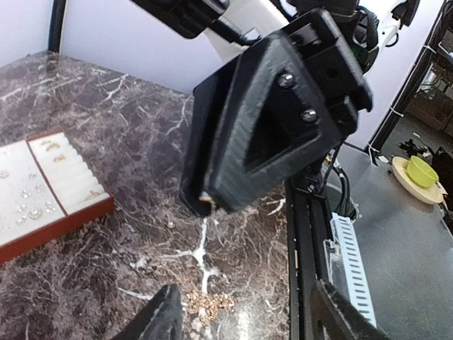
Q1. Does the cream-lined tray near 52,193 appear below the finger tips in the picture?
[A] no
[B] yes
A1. [A]

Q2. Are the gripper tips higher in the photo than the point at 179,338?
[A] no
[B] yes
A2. [B]

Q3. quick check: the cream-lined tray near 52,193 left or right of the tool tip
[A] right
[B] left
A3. [B]

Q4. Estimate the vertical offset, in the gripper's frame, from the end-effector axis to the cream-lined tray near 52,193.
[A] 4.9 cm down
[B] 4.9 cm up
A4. [A]

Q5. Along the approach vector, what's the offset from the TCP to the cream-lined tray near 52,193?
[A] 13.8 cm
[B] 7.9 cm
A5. [A]

